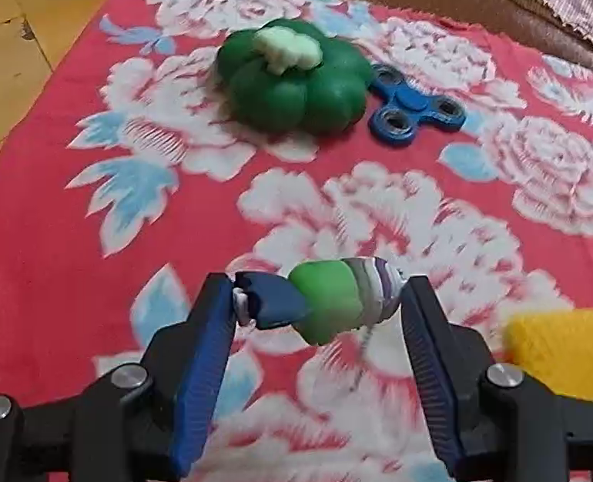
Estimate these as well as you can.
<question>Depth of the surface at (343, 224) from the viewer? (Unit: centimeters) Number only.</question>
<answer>23.4</answer>
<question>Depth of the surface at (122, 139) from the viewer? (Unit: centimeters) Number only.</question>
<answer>23.8</answer>
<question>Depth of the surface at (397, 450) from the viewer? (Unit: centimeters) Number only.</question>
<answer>17.6</answer>
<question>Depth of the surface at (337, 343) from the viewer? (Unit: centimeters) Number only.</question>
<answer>19.9</answer>
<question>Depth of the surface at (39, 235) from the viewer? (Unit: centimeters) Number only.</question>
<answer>19.8</answer>
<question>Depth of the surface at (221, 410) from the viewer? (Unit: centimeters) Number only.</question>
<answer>17.5</answer>
